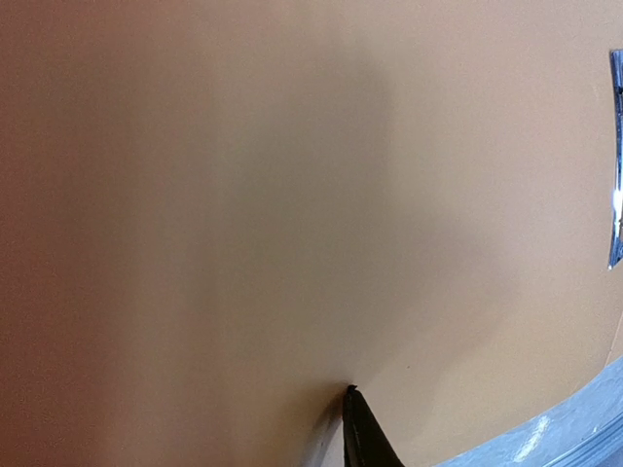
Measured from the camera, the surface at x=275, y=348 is 11.0 cm away.
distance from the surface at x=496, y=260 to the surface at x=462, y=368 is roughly 5.4 cm
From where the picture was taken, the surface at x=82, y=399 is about 9.2 cm away.
